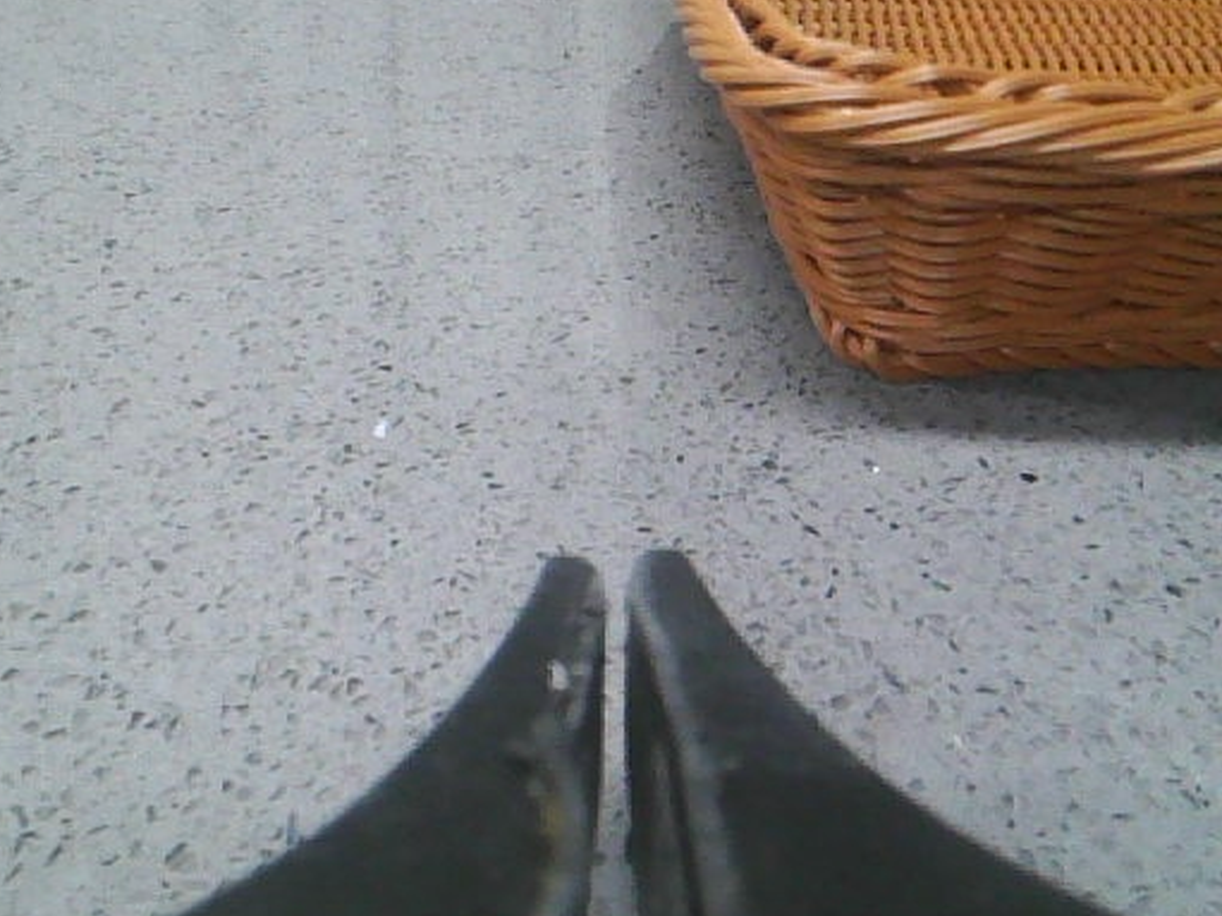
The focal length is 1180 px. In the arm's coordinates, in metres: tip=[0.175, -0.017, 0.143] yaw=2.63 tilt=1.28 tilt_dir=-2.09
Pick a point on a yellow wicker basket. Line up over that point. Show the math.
Yellow wicker basket: pixel (1046, 82)
Going straight down, the gripper lands at: (582, 889)
Offset right in the picture ≈ 0.059 m
Offset up in the picture ≈ 0.086 m
Picture right, in the arm's axes = (cos(yaw), sin(yaw)) = (cos(2.63), sin(2.63)) = (-0.872, 0.490)
Picture up, in the arm's axes = (-sin(yaw), cos(yaw)) = (-0.490, -0.872)
Move = offset right · picture right + offset up · picture up = 0.059 · (-0.872, 0.490) + 0.086 · (-0.490, -0.872) = (-0.094, -0.046) m
New position = tip + move = (0.175, -0.017) + (-0.094, -0.046) = (0.081, -0.063) m
Distance to move = √((-0.094)² + (-0.046)²) = 0.105 m
Lined up to begin with (within 0.02 m)? 0.105 ≥ 0.02, so no
